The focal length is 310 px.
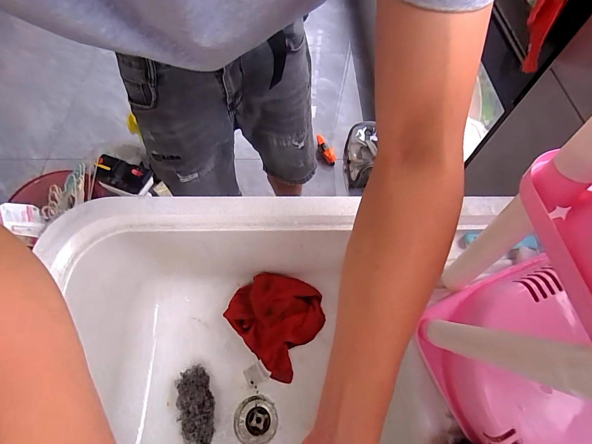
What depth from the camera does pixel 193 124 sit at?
0.64 m

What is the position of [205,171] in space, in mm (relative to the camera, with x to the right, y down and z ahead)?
(-211, -118, 730)

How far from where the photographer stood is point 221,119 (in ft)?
2.21

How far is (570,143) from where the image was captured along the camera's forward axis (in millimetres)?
202

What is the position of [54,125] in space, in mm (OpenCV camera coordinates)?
(-1111, -445, 1447)

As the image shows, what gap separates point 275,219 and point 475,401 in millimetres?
306

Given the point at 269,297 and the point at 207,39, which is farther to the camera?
the point at 269,297

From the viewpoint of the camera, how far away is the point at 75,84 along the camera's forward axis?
5.410ft

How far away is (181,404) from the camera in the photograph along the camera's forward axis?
469 millimetres

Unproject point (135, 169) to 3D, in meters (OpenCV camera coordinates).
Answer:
(-0.610, -0.198, 1.194)

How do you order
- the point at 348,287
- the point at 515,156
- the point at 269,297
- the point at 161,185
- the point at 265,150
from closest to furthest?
1. the point at 348,287
2. the point at 269,297
3. the point at 515,156
4. the point at 265,150
5. the point at 161,185

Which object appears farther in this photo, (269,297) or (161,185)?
(161,185)

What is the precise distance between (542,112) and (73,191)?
1.41 metres

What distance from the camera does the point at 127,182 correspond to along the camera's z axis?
3.961 feet

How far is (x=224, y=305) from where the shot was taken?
56.0 cm

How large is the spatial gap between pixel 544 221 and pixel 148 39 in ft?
1.07

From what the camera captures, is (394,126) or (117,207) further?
(117,207)

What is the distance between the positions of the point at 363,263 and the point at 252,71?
1.601 ft

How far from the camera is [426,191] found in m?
0.23

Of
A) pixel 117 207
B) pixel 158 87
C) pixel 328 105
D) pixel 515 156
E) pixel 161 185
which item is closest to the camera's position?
pixel 117 207

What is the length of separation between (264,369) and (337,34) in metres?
2.21

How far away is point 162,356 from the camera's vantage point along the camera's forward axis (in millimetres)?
519

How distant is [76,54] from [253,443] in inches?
81.71
